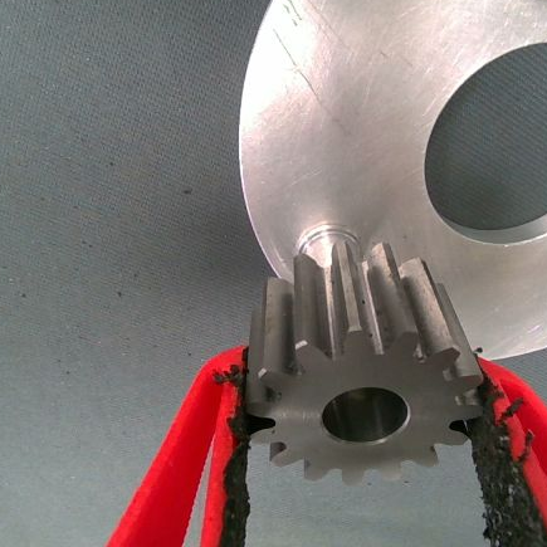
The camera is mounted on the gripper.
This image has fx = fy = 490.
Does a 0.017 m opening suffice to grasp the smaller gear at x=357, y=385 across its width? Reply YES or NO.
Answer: NO
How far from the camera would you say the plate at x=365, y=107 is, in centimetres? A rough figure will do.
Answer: About 11 cm.
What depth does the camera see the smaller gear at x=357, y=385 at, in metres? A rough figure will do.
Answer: The camera is 0.08 m from the smaller gear at x=357, y=385.
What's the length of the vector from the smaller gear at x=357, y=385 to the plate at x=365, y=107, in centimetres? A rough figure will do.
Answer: Roughly 6 cm in a straight line.
